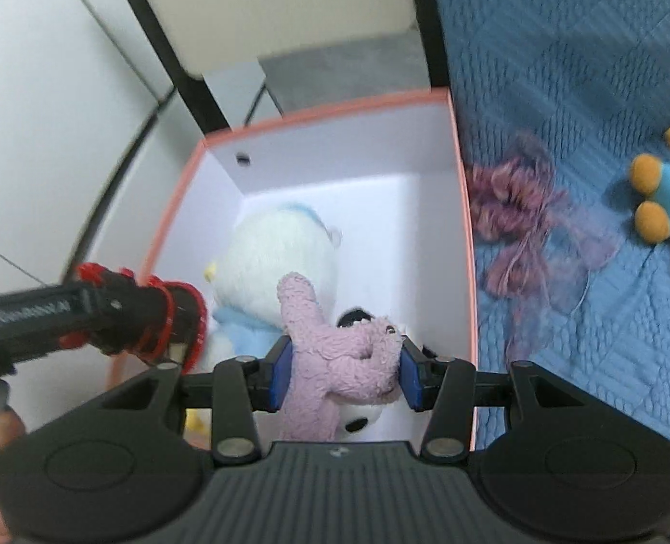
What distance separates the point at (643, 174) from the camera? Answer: 26.1 cm.
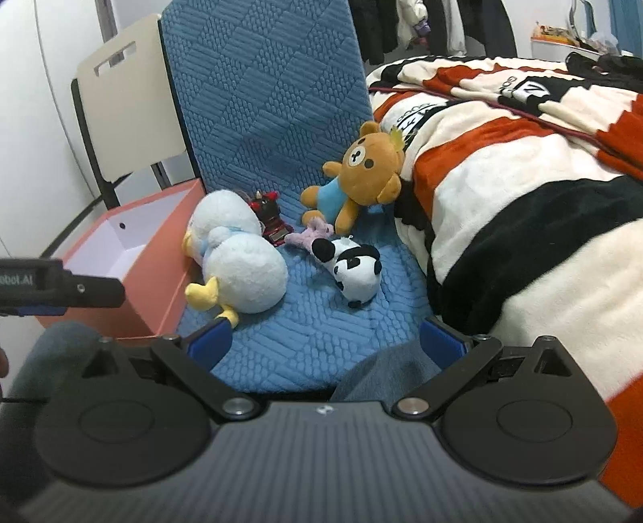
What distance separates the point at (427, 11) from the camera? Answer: 110.4 cm.
